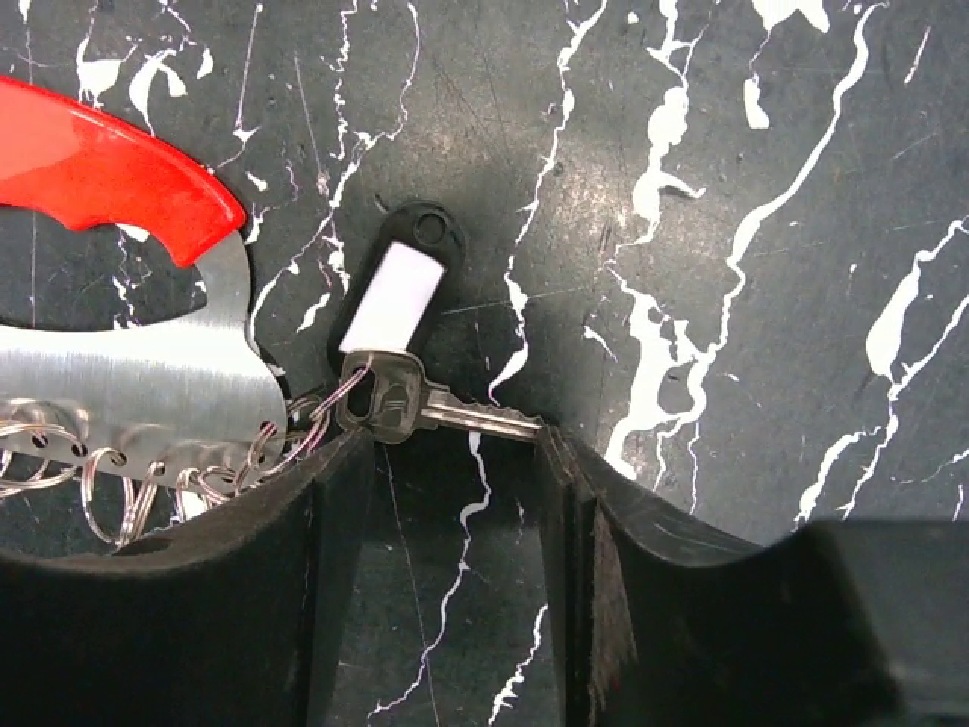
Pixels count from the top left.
Q1. To bring the key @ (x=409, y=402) over to the white label, does the robot need to move it down or up in the image?
A1. up

Q2. Holding the white label in place, would the gripper need a rightward shift to come in line with it?
A2. no

Q3. The key to the left of the fingertips?
A3. yes

Q4. Does forward motion of 4.8 cm put the gripper's fingertips on the far side of the point level with the white label?
A4. yes

